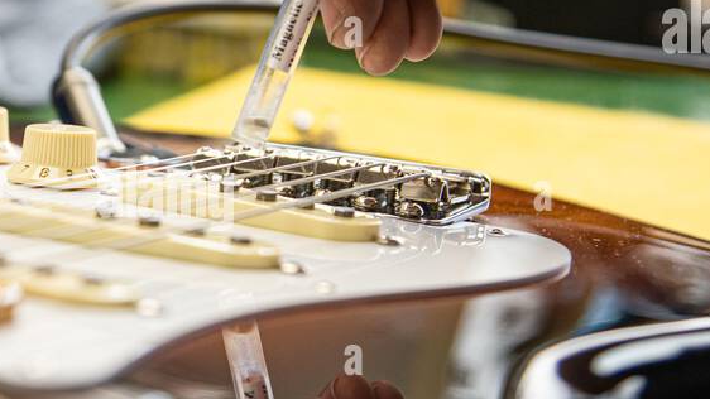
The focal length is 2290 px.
The estimated length of the guitar bridge near (335, 181) is 8.9 cm.
The image puts the guitar bridge near (335, 181) at a depth of 58.2 cm.
